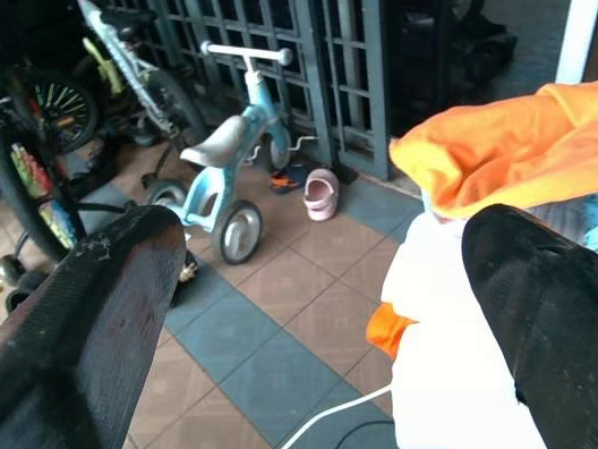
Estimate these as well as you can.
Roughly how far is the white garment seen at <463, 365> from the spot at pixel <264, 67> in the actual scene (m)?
1.33
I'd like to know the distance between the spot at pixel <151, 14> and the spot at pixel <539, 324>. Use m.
1.50
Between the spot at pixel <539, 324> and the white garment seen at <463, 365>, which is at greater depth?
white garment seen at <463, 365>
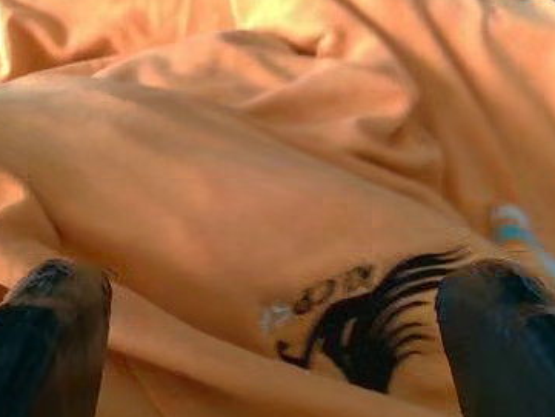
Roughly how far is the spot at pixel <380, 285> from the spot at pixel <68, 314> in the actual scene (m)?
0.12
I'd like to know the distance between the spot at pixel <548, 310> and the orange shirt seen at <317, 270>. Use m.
0.10
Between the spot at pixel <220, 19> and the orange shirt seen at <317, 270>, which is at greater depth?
spot at pixel <220, 19>
